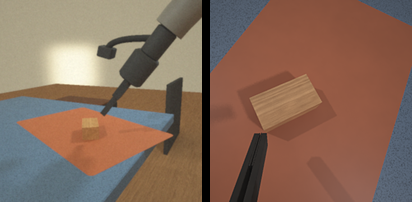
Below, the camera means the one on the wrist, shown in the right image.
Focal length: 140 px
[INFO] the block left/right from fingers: 2.0 cm right.
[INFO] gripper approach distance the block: 5.3 cm.
